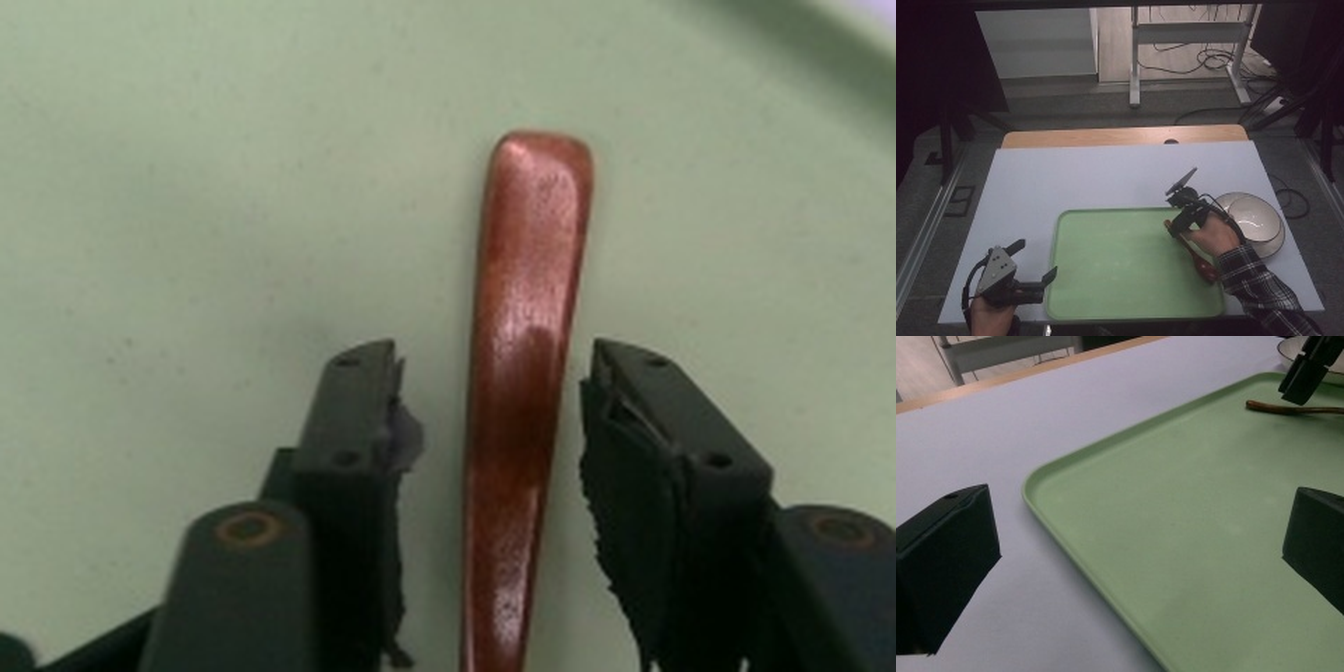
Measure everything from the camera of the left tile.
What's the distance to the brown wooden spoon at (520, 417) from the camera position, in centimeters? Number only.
12.2
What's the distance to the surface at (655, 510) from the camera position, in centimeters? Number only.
7.8
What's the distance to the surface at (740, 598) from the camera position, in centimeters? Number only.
7.5
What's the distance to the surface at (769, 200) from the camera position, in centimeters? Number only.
12.1
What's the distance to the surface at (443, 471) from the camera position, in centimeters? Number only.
12.8
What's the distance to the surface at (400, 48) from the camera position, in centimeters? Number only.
12.5
